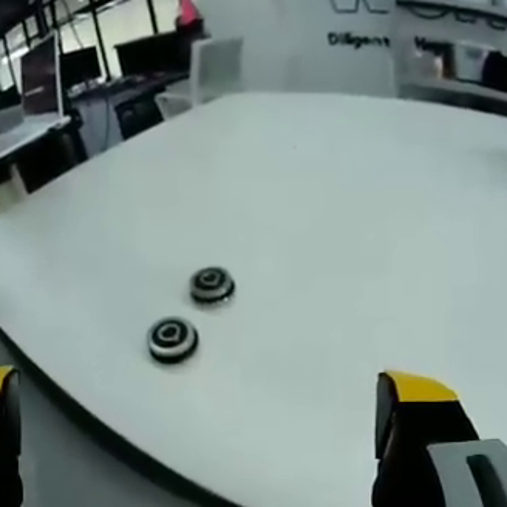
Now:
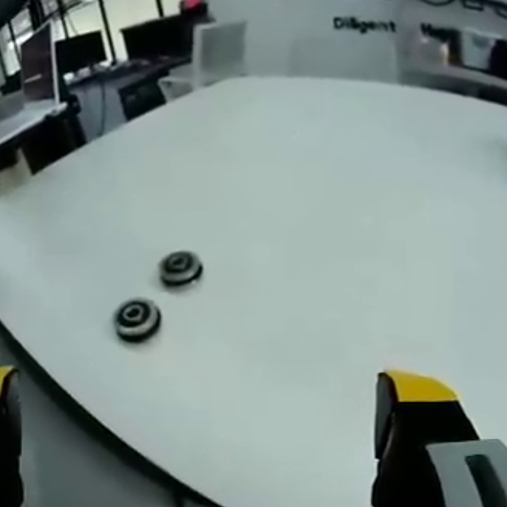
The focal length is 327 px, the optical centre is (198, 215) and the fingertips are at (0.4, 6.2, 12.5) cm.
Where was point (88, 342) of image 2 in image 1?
[117, 364]
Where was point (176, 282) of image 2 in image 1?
[209, 299]
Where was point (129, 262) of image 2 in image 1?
[147, 279]
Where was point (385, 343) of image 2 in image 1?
[397, 351]
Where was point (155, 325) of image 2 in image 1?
[192, 345]
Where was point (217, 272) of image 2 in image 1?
[243, 288]
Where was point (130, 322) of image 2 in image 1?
[166, 342]
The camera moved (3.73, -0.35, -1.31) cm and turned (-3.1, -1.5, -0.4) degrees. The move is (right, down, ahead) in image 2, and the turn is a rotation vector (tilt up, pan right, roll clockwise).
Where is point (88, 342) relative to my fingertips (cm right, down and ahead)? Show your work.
In image 1: (117, 364)
Lens distortion: significant, but it mostly cancels in the depth
Without the rotation = (117, 364) rotated by (3.1, 1.5, 0.4) degrees = (127, 342)
Shift in x = 127 − 88 = 39 px
Pixels from centre = 127 − 198 = -71 px
Depth = (focal length × move right − pixels from centre × move ahead) ÷ shift = (327 × 3.73 − (-71) × (-1.31)) ÷ 39 = (1219.71 − 93.01) ÷ 39 = 1126.7 ÷ 39 = 28.9 cm
Right of the camera ≈ -10.7 cm
Down from the camera ≈ 12.4 cm
From the fingertips = (right, down, depth) − fingertips = (-10.7, 12.4, 28.9) − (0.4, 6.2, 12.5) = (-11.1, 6.2, 16.4) cm
Would the fingertips close on that exact spot? no
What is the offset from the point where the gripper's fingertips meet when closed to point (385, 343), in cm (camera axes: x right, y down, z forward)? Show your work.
In image 1: (397, 351)
Lens distortion: too large to triangulate
Estimated depth ≈ 22.3 cm
Right of the camera ≈ 15.4 cm
Down from the camera ≈ 10.6 cm
From the fingertips = (right, down, depth) − fingertips = (15.4, 10.6, 22.3) − (0.4, 6.2, 12.5) = (15.0, 4.4, 9.8) cm
Would the fingertips close on that exact spot? no
